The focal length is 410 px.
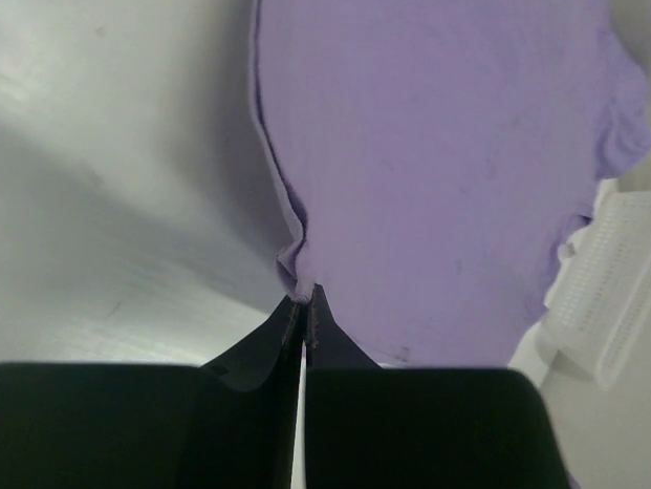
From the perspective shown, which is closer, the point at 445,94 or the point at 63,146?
the point at 63,146

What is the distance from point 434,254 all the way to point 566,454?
2.376 ft

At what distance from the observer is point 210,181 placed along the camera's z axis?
0.711 ft

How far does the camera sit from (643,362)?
2.577ft

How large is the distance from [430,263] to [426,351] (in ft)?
0.268

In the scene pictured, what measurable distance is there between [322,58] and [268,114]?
5.0 centimetres

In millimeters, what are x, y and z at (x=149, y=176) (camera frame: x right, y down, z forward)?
(-84, -32, 196)

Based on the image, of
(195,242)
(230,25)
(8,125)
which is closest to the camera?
(8,125)

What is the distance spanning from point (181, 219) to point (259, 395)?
183 mm

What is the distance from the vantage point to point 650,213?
65.8cm

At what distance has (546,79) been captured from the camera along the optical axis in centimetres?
38.0

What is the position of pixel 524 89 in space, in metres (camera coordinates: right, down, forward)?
(0.178, -0.138, 0.366)

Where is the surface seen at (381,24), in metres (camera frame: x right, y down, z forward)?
(0.034, -0.136, 0.253)

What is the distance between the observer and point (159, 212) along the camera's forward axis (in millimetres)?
204

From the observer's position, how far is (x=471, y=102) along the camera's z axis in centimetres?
32.8

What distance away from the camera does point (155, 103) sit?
187 millimetres

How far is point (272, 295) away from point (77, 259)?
0.392 feet

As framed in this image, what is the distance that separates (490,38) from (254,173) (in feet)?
0.745

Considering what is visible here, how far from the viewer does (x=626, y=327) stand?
2.679ft

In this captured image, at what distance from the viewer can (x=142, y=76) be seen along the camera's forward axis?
0.180 meters

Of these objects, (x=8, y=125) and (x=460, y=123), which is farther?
(x=460, y=123)

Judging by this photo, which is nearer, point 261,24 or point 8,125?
point 8,125

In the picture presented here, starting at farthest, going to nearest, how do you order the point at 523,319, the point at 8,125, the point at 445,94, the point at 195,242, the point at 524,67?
the point at 523,319
the point at 524,67
the point at 445,94
the point at 195,242
the point at 8,125
